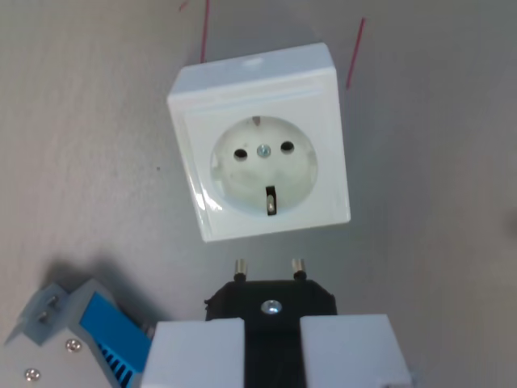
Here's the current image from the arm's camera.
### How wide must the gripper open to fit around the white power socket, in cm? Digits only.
6

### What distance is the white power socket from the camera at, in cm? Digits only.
19

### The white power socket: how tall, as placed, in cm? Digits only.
5

